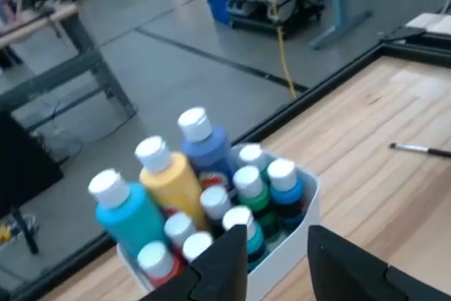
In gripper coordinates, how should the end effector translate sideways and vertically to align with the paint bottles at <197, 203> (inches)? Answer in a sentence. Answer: The in-plane displacement from the gripper axis to the paint bottles at <197, 203> amounts to 2.5 in to the left and 3.0 in down.
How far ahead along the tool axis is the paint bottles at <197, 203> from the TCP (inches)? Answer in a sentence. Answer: The approach-axis offset between the TCP and the paint bottles at <197, 203> is 8.3 in.
